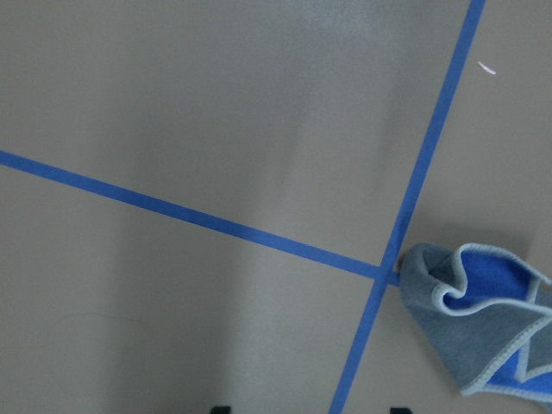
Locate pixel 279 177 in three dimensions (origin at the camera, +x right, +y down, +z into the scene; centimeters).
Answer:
(0.1, -2.1, 29.1)

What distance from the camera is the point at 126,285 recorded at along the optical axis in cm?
30.0

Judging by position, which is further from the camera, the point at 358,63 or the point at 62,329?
the point at 62,329

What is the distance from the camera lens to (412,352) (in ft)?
0.99

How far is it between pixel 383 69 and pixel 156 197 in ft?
0.61

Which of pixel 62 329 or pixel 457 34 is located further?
pixel 62 329

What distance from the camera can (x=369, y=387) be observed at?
304 millimetres

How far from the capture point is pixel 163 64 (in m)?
0.28

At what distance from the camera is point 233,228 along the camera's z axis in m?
0.29

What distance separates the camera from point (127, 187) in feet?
0.96

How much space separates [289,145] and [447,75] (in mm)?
122

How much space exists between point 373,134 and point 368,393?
195 millimetres

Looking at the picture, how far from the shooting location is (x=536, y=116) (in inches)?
11.16

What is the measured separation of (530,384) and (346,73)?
26.3 centimetres

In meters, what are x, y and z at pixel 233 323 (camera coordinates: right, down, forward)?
(-0.033, 0.089, 0.301)

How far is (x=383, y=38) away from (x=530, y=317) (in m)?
0.21

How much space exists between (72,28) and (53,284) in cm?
18.8

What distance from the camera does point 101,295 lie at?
301mm

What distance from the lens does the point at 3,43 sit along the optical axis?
285 millimetres

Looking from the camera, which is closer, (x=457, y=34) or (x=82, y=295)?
(x=457, y=34)

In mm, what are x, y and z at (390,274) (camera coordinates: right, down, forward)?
(84, 51, 295)
